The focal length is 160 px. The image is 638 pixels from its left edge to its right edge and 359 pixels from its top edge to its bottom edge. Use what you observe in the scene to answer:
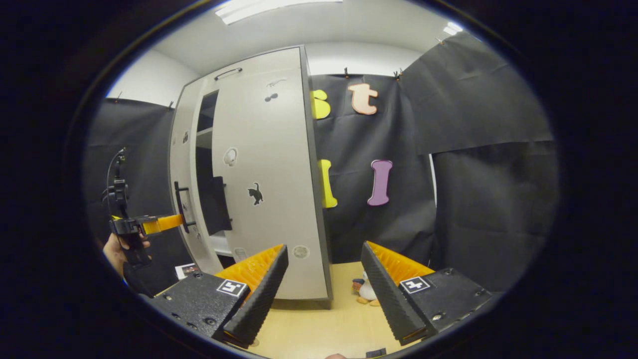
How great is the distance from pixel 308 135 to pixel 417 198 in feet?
2.758

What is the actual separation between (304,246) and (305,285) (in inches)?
6.29

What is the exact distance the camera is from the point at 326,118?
0.882m

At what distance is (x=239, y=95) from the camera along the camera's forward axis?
0.365m

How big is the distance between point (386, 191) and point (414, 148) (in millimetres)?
363

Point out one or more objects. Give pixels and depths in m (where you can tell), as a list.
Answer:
- small toy (367, 290): 0.425 m
- tall white cabinet (264, 165): 0.363 m
- wooden table (319, 323)

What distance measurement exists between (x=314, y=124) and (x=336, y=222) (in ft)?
2.254

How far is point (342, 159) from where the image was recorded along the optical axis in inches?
34.14

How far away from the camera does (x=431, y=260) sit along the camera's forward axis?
2.495 feet

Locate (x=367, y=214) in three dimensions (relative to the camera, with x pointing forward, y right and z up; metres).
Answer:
(0.921, 0.280, -0.220)

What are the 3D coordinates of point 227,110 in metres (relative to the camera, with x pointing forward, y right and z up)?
(0.367, -0.276, 0.238)

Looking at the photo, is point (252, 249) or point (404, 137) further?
point (404, 137)

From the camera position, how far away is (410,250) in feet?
2.883

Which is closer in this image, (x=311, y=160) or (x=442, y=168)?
(x=311, y=160)

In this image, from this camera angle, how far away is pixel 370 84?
2.982 feet

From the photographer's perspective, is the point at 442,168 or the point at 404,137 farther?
the point at 404,137

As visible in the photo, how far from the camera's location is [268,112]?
35.9 centimetres

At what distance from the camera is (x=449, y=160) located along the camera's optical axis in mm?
587
